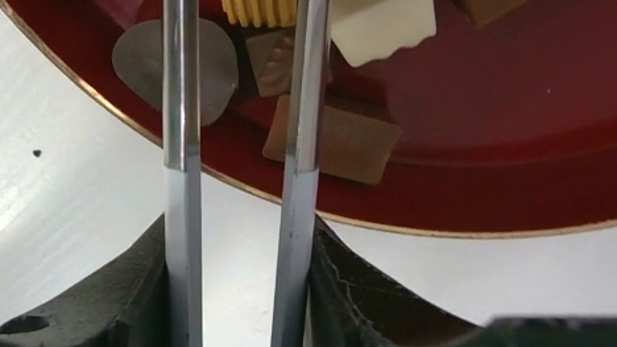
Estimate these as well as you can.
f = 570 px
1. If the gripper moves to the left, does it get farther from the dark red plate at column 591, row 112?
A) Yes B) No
A
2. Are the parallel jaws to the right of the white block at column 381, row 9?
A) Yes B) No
B
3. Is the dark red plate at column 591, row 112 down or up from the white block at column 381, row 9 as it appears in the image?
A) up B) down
B
